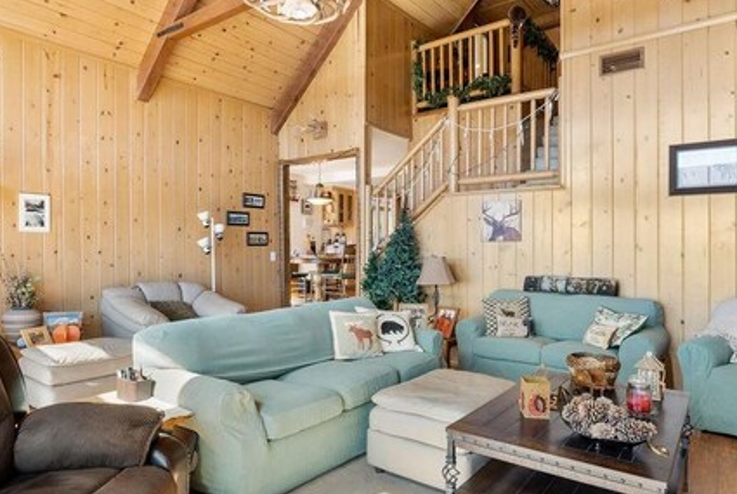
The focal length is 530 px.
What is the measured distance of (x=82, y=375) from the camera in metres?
3.70

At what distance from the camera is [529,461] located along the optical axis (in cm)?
204

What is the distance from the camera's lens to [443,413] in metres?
2.63

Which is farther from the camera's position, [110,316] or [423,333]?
[110,316]

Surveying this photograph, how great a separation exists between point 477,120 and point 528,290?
2.30 metres

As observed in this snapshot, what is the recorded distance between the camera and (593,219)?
516 centimetres

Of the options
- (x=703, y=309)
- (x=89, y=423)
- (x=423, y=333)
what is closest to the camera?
(x=89, y=423)

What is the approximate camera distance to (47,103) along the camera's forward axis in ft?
16.2

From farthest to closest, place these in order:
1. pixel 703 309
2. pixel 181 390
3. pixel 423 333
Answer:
pixel 703 309
pixel 423 333
pixel 181 390

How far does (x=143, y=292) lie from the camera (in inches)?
208

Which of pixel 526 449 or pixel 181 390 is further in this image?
pixel 181 390

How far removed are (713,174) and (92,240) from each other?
5.74 m

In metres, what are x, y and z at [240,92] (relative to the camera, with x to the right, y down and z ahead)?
(-1.67, -1.99, 6.74)

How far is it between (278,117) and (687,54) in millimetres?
4751

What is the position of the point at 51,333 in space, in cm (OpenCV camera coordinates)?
(-276, 75, 443)

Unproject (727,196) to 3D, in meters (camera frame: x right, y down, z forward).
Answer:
(2.95, -0.41, 4.55)

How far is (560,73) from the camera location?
17.8 feet

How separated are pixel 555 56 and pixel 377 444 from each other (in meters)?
6.44

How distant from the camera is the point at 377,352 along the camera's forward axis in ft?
12.1

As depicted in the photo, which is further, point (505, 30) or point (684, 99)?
point (505, 30)

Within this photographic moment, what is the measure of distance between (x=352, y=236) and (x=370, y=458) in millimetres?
9642

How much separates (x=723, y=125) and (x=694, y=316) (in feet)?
5.27

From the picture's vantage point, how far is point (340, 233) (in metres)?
12.4
